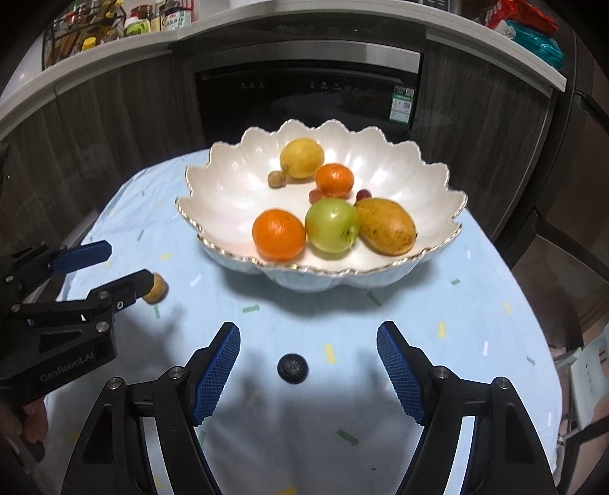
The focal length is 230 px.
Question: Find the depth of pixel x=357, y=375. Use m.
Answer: That's 0.148 m.

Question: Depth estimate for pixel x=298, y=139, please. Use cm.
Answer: Around 26.8 cm.

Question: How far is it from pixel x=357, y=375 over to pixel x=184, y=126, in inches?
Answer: About 30.0 in, straight-line.

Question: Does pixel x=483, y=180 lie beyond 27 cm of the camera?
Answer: Yes.

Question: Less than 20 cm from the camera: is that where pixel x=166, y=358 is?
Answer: Yes.

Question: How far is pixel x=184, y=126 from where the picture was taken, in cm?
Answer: Pixel x=184, y=126 sits about 55.6 cm away.

